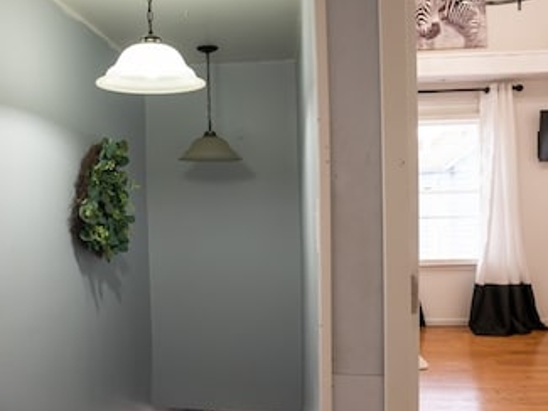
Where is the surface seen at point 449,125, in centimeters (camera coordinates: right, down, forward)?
(154, -72, 510)

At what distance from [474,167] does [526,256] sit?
35.1 inches

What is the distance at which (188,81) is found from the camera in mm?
2059

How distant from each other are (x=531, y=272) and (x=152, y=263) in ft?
10.9

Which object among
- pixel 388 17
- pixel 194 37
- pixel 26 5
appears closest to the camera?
pixel 388 17

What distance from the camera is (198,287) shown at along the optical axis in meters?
4.18

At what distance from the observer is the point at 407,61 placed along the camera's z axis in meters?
1.29

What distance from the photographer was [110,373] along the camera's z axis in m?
3.24

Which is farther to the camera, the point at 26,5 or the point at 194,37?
the point at 194,37

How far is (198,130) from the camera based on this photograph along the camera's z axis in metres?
4.14

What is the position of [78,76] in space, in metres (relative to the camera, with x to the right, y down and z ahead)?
(-1.06, -0.70, 2.82)

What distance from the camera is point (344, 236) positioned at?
132 centimetres

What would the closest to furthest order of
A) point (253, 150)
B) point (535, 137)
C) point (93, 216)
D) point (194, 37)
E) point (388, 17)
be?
point (388, 17)
point (93, 216)
point (194, 37)
point (253, 150)
point (535, 137)

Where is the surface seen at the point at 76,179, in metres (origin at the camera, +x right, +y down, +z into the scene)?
(-1.04, -0.14, 2.74)

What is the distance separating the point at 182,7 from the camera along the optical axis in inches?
109

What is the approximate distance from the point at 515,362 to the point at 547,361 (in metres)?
0.24

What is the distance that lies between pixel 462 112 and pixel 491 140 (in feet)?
1.16

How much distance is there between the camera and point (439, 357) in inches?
165

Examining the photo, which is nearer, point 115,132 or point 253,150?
point 115,132

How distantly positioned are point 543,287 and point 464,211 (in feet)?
3.01

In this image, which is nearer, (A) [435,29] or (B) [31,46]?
(B) [31,46]

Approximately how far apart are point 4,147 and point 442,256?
4136 mm

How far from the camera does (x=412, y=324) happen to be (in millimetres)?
1320
